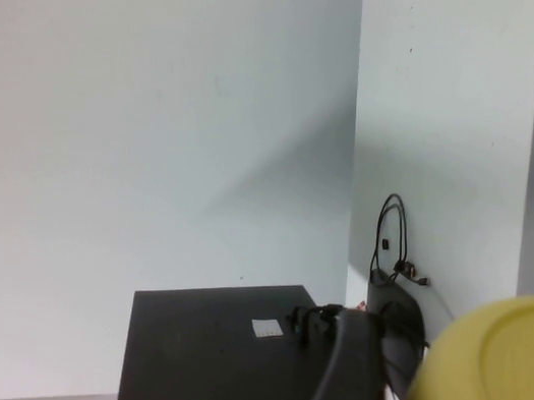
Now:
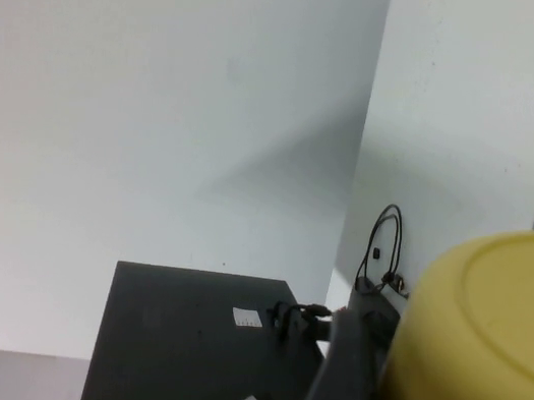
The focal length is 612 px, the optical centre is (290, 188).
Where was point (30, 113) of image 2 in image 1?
[26, 158]
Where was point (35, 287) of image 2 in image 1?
[57, 327]
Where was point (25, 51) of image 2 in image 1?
[12, 99]
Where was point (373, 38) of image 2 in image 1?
[351, 32]
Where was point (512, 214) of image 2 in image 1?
[504, 188]
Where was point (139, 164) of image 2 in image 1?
[140, 191]
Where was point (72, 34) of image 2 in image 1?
[55, 75]
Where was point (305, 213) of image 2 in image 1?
[311, 214]
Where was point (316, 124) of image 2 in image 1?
[308, 126]
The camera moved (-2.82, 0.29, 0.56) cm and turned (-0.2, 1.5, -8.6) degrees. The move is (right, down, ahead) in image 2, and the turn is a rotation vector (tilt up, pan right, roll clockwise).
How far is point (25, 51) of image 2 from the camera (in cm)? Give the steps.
In image 1: (12, 99)
Lens distortion: small
Corrected for the turn = (12, 99) rotated by (0.2, -1.5, 8.6) degrees = (9, 53)
Shift in x = 9 - 25 = -16 px
Pixels from centre = 9 - 290 = -281 px
Depth = (focal length × move right - pixels from centre × move ahead) / shift = (612 × (-2.82) - (-281) × 0.56) / (-16) = (-1725.84 - (-157.36)) / (-16) = -1568.48 / (-16) = 98.0 cm
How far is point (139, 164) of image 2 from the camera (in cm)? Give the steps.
In image 1: (140, 191)
Lens distortion: small
Corrected for the turn = (140, 191) rotated by (0.2, -1.5, 8.6) degrees = (124, 165)
Shift in x = 124 - 139 = -15 px
Pixels from centre = 124 - 290 = -166 px
Depth = (focal length × move right - pixels from centre × move ahead) / shift = (612 × (-2.82) - (-166) × 0.56) / (-15) = (-1725.84 - (-92.96)) / (-15) = -1632.88 / (-15) = 108.9 cm
